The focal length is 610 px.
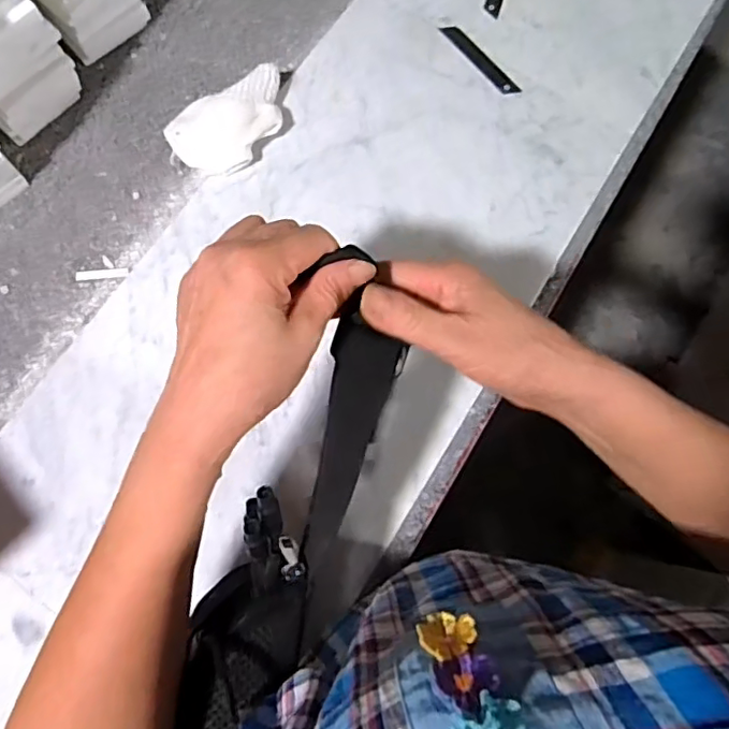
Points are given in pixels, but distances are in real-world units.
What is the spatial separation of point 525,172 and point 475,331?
317mm

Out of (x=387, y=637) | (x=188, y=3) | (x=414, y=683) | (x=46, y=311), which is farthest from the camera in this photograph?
(x=188, y=3)

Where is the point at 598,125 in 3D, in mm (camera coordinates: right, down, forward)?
(226, -234, 577)

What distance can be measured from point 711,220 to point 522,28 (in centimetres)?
112.6

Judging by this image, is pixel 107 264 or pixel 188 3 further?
pixel 188 3

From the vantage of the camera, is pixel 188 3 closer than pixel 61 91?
No

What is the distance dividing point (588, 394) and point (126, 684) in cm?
24.5

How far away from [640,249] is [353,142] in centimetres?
122.1

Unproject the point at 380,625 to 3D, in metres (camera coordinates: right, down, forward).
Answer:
(0.006, 0.123, 0.316)

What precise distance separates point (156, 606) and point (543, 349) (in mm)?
215

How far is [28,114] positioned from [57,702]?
0.476 metres

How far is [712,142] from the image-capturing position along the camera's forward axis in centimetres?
154.4

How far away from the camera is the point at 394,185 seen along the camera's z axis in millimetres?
548

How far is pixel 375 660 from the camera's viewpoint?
0.924 feet

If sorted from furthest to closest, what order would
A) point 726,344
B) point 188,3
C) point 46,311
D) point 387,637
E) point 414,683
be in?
1. point 726,344
2. point 188,3
3. point 46,311
4. point 387,637
5. point 414,683

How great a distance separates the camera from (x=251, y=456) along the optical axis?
49.9 cm

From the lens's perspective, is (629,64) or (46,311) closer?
(46,311)

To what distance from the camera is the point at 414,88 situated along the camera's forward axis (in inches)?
22.31

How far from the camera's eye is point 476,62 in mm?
578

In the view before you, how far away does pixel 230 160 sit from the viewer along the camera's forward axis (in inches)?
20.72

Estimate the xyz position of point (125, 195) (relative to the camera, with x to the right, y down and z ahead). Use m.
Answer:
(-0.223, -0.158, 0.541)

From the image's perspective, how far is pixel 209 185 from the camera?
54.4cm

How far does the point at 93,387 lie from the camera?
493 mm
